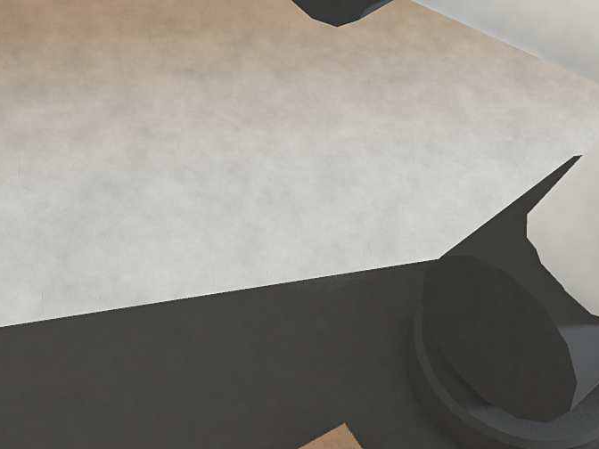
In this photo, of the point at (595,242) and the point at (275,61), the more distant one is the point at (275,61).
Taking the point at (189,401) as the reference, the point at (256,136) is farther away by 41.4 inches.
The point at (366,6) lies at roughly 27.8 inches from the camera.
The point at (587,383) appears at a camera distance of 23.4 inches.
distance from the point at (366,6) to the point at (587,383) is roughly 10.4 inches
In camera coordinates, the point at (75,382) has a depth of 26.6 inches.
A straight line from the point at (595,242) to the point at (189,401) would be 10.3 inches long.
